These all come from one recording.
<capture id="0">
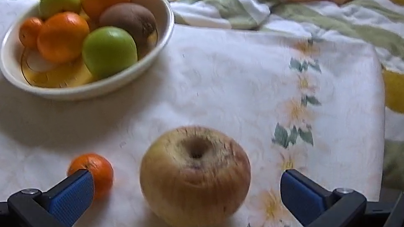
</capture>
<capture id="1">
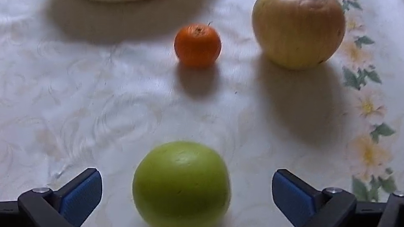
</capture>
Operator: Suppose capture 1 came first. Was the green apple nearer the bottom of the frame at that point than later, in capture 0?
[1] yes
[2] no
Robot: 1
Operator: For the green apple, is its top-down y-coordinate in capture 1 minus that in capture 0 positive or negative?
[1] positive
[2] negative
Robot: 1
